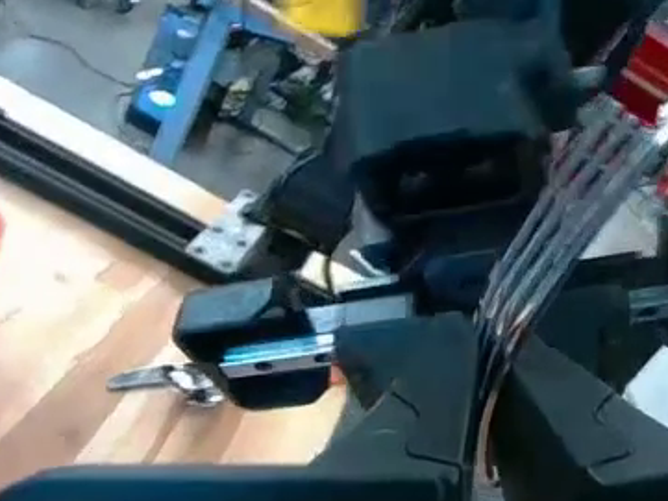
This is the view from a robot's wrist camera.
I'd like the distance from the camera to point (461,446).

Approximately 6.1 centimetres

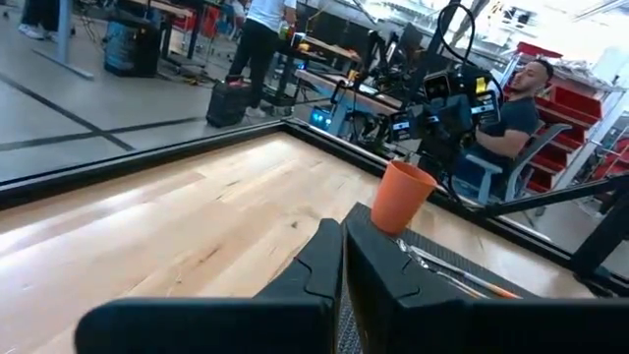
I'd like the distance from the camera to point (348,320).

Approximately 31.6 centimetres

